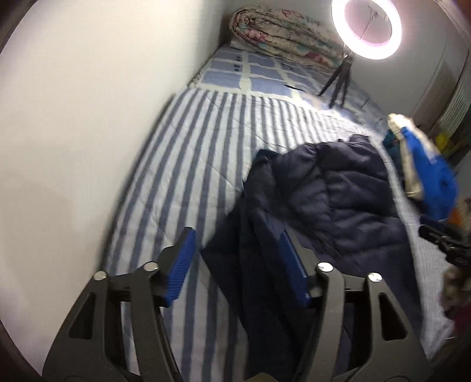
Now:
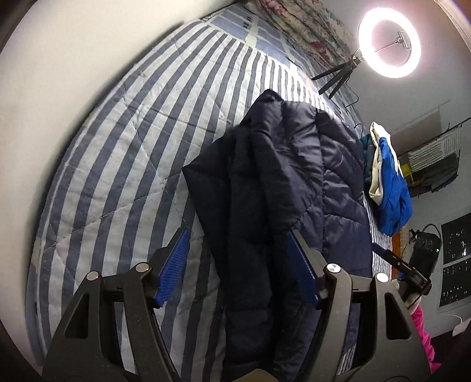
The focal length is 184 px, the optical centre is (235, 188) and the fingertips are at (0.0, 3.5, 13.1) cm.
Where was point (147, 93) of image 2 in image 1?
[158, 187]
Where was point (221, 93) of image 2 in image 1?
[225, 162]
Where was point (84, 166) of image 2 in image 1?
[123, 263]
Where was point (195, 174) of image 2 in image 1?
[212, 254]
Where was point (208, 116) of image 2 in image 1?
[216, 192]
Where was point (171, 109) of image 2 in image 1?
[182, 196]
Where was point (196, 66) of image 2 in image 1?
[196, 142]
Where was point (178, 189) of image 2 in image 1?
[200, 267]
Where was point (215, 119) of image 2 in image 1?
[223, 192]
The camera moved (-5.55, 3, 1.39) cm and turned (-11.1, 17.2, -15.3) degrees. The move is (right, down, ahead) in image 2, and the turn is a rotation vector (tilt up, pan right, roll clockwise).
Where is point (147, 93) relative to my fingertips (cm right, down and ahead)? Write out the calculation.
Match in image 1: (158, 187)
Lens distortion: too large to triangulate
Depth ≈ 16.5 cm
Right of the camera ≈ -9.7 cm
Down from the camera ≈ -10.5 cm
From the fingertips = (right, down, depth) − fingertips = (-9.7, -10.5, 16.5) − (0.0, 3.5, 13.1) = (-9.7, -14.0, 3.4) cm
Between the fingers? no
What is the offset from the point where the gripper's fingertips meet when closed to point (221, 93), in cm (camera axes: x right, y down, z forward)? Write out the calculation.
Match in image 1: (225, 162)
Lens distortion: large, but it has little effect on this depth
Corrected for the turn = (225, 162) rotated by (11.1, -17.2, 15.3) degrees = (179, 112)
Shift in x = 179 − 221 = -42 px
Pixels from centre = 179 − 235 = -56 px
Depth = (focal length × move right − pixels from centre × move ahead) ÷ shift = (184 × (-5.55) − (-56) × 1.39) ÷ (-42) = (-1021.2 − (-77.84)) ÷ (-42) = -943.36 ÷ (-42) = 22.5 cm
Right of the camera ≈ -1.9 cm
Down from the camera ≈ -13.0 cm
From the fingertips = (right, down, depth) − fingertips = (-1.9, -13.0, 22.5) − (0.0, 3.5, 13.1) = (-1.9, -16.5, 9.4) cm
Between the fingers? no
